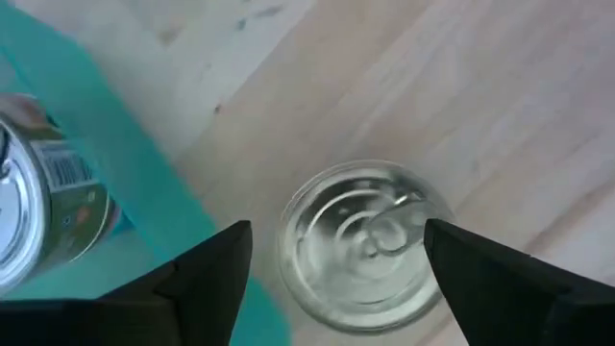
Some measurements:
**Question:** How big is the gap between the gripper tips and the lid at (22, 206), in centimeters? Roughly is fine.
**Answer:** Approximately 12 centimeters.

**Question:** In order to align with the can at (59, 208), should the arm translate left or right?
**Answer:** Left, I think.

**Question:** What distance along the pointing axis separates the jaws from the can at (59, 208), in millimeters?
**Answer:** Roughly 17 millimeters.

